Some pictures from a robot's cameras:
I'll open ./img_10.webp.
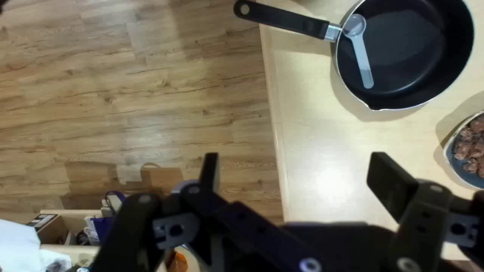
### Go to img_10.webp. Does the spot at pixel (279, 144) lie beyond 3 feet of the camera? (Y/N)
N

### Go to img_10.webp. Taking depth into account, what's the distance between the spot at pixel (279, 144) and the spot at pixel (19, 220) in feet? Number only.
8.2

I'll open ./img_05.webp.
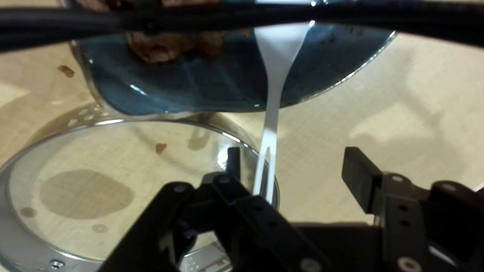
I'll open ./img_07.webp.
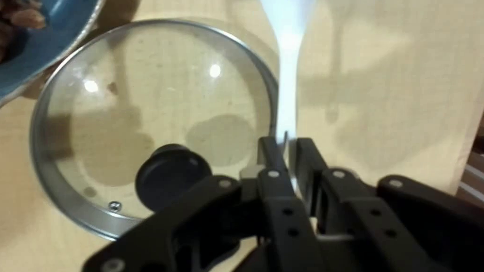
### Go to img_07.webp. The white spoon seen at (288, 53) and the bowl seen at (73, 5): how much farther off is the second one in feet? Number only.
0.2

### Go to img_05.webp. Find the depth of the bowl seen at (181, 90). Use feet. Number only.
0.5

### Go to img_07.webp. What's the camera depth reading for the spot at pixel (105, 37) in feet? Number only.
0.8

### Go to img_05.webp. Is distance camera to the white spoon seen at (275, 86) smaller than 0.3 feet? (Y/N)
N

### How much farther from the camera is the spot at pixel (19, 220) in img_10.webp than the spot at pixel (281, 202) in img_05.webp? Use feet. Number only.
6.3

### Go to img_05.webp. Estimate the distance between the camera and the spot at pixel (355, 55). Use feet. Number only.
0.5

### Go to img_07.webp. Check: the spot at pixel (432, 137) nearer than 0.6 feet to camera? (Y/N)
N

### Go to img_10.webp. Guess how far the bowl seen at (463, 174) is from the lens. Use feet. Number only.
1.9

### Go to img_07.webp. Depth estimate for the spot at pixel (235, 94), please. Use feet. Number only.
1.0

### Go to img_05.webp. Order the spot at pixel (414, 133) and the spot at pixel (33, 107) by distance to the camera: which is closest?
spot at pixel (33, 107)

